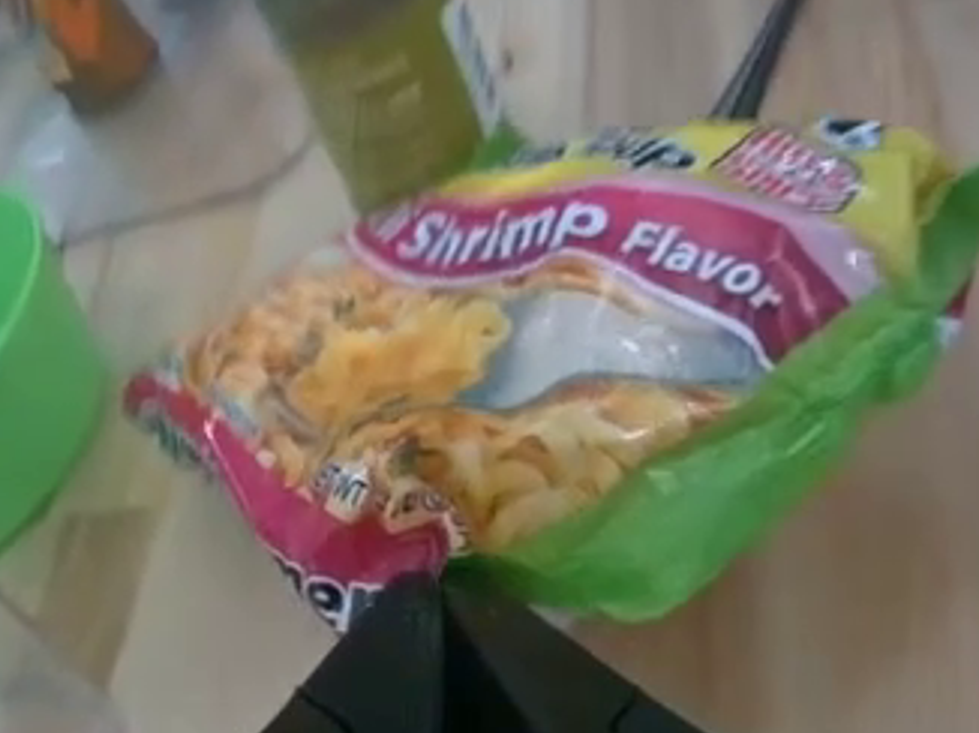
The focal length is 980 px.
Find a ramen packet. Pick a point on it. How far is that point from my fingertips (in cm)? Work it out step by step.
Where the fingertips would meet: pixel (447, 606), depth ≈ 11.0 cm
Ramen packet: pixel (536, 395), depth ≈ 13.1 cm
Forward = object depth - fingertip depth = 13.1 - 11.0 = 2.1 cm
Right of the fingertips ≈ 1.4 cm
Down from the fingertips ≈ -2.5 cm
Distance = √(forward² + right² + down²) = √(2.1² + 1.4² + (-2.5)²) = 3.6 cm
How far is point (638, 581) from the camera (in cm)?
12.4
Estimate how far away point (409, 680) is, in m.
0.077
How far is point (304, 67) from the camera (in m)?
0.216
